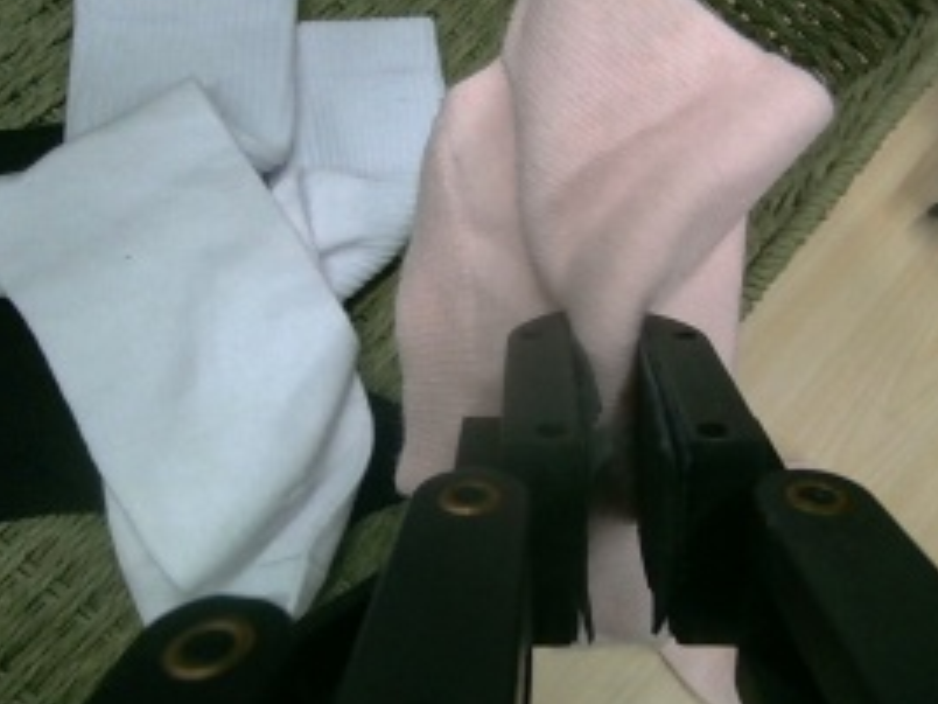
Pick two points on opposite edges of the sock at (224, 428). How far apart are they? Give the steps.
Physical size ≈ 14.9 cm
Edges: (74, 142), (310, 592)
Size in pixels = √((310 − 74)² + (592 − 142)²) = 508 px
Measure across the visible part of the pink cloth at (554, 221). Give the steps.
Physical size ≈ 5.7 cm
Edges: (425, 169), (736, 295)
Size in pixels = √((736 − 425)² + (295 − 169)²) = 336 px
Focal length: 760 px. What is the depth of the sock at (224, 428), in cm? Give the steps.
Depth = focal length × physical size ÷ size in pixels = 760 × 14.9 ÷ 508 = 22.3 cm
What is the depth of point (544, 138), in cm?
11.4
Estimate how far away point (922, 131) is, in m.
0.342
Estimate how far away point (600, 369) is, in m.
0.112
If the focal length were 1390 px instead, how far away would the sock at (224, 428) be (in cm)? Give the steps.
Depth = focal length × physical size ÷ size in pixels = 1390 × 14.9 ÷ 508 = 40.8 cm
